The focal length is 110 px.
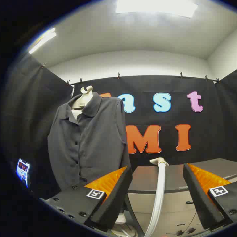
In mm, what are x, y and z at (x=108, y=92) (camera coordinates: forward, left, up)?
(1308, 131, 359)

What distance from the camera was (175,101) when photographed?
1.094m

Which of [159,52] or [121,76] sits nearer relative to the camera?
[121,76]

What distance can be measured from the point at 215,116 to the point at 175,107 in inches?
22.39

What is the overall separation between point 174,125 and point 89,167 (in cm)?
96.3

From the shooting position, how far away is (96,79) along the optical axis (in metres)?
1.469

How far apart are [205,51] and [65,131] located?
10.204ft

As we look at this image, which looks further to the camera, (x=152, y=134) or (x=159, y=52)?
(x=159, y=52)

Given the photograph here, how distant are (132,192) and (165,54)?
2755 mm

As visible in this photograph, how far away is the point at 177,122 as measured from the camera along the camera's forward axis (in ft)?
3.376

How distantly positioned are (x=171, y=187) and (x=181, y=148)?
0.860 metres

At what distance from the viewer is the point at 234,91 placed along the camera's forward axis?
685 mm

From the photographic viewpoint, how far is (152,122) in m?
1.095

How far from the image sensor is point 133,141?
3.595 feet

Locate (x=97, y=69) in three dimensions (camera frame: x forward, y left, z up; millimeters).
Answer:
(2070, 534, 1157)

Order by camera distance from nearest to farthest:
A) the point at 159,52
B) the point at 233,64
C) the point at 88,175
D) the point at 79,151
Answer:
the point at 88,175 < the point at 79,151 < the point at 233,64 < the point at 159,52

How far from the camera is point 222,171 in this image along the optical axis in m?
0.236

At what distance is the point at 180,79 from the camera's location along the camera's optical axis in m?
1.190

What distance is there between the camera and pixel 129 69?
6.282 ft

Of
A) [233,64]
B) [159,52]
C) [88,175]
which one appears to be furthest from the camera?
[159,52]

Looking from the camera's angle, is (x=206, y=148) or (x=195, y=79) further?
(x=195, y=79)

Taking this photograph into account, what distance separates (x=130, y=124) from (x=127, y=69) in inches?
54.90

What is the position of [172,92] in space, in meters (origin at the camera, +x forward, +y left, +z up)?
(1.138, -0.615, 0.362)
